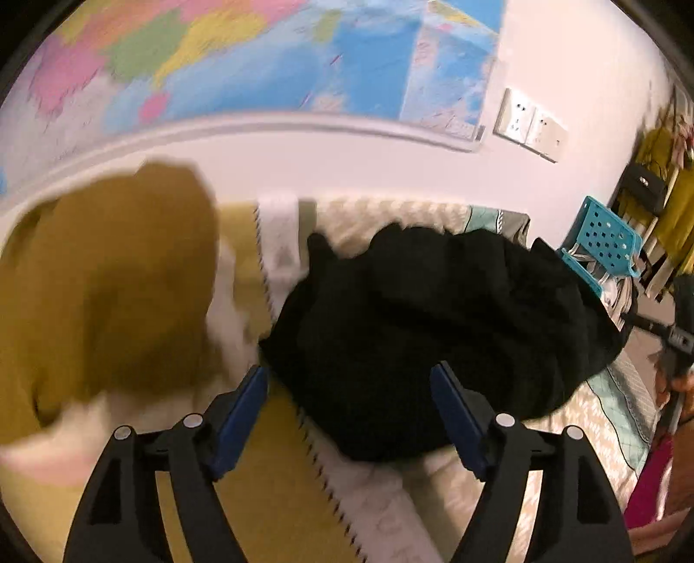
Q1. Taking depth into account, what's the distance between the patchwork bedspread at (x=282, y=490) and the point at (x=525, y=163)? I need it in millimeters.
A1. Around 623 mm

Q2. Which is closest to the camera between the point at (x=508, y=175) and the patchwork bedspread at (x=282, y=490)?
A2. The patchwork bedspread at (x=282, y=490)

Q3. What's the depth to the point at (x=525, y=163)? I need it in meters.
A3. Around 0.412 m

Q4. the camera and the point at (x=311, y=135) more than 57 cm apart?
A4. No

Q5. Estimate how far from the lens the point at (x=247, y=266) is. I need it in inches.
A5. Around 11.1 in

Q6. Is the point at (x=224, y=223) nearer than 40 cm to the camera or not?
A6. Yes

